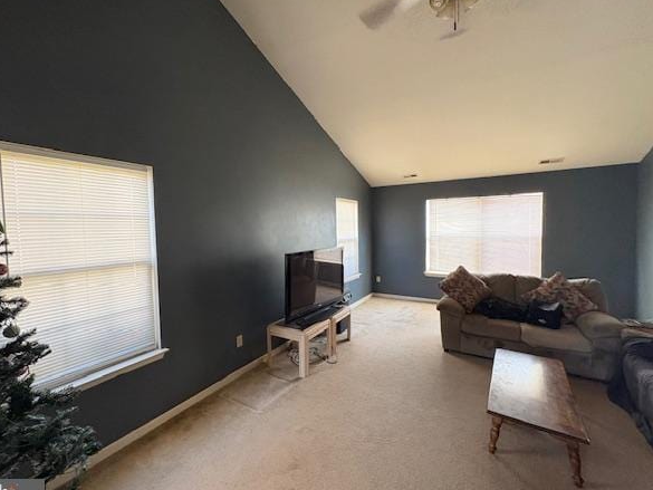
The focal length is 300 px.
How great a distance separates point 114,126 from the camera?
6.32 feet

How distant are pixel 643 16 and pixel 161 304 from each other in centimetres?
432

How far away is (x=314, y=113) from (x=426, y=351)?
337 cm

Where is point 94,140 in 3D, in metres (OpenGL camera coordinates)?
(-1.48, 0.67, -1.82)

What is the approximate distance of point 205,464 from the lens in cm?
188

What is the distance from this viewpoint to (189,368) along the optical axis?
248 cm

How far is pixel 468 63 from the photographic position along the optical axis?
2.96m

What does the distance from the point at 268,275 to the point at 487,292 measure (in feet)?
8.53

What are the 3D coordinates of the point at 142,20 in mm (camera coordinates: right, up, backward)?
(-1335, 1621, -2075)

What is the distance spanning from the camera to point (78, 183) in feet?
5.95

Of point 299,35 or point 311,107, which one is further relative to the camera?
point 311,107

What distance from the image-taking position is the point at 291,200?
373cm

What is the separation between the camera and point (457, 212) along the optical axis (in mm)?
5517

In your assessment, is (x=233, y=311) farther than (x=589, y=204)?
No

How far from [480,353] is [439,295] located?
7.69 ft

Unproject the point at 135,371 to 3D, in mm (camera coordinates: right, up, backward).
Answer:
(-1363, -895, -2085)

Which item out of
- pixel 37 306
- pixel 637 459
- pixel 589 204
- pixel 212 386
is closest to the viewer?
pixel 37 306

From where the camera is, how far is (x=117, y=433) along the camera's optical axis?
1.97 m

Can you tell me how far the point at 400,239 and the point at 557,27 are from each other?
3884 millimetres

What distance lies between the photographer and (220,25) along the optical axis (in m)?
2.70

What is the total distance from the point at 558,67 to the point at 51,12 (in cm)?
397

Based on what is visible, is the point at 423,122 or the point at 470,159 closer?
the point at 423,122

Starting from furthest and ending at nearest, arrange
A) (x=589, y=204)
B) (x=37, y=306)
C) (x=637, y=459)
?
(x=589, y=204) > (x=637, y=459) > (x=37, y=306)
